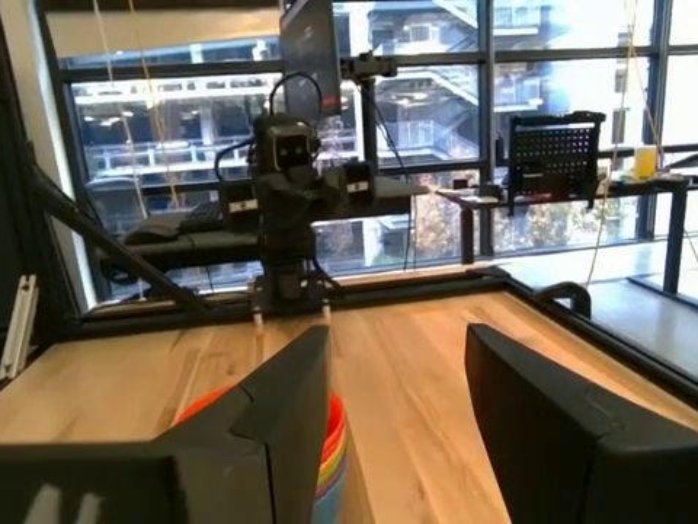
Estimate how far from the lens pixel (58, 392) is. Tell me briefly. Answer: Along the camera's viewing axis, pixel (58, 392) is 0.575 m out.
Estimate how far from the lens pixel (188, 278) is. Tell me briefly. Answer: Along the camera's viewing axis, pixel (188, 278) is 1.130 m out.
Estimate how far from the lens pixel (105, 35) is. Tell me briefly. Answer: Along the camera's viewing axis, pixel (105, 35) is 3.308 m out.
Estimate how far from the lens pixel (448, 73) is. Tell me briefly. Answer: Along the camera's viewing axis, pixel (448, 73) is 3.605 m out.
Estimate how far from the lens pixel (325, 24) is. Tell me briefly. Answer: Along the camera's viewing axis, pixel (325, 24) is 1.159 m out.
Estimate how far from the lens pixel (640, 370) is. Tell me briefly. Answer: Along the camera's viewing axis, pixel (640, 370) is 0.513 m out.
